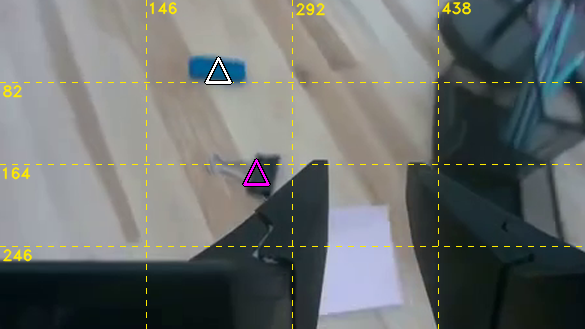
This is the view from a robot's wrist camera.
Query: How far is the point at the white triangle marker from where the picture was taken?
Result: 37.8 cm
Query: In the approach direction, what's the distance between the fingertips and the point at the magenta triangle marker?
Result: 20.0 cm
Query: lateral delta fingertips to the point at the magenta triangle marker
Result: left 6.9 cm
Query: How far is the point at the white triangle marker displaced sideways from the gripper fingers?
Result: left 11.1 cm
